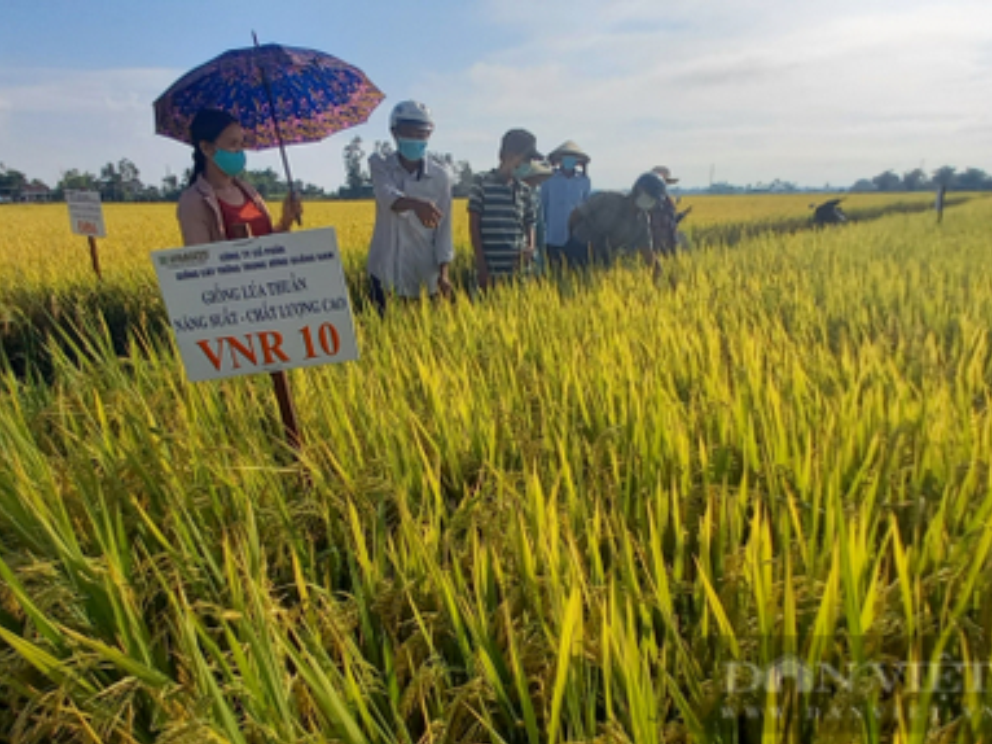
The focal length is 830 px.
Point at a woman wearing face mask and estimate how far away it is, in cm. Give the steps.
Pixel: (224, 187)
Endpoints: (200, 112), (242, 237)
Size in pixels = sqrt((242 - 200)**2 + (237 - 112)**2) = 132 px
True size ~ 50.4 cm
Distance = focal length * true size / size in pixels = 830 * 50.4 / 132 = 316.9 cm
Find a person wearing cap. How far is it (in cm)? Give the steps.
Pixel: (410, 213)
Endpoints: (407, 296), (413, 102)
Size in pixels = sqrt((413 - 407)**2 + (296 - 102)**2) = 194 px
True size ~ 97.9 cm
Distance = focal length * true size / size in pixels = 830 * 97.9 / 194 = 418.9 cm
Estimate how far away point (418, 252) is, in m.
4.27
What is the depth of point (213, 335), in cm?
222.3
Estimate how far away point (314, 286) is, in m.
2.24
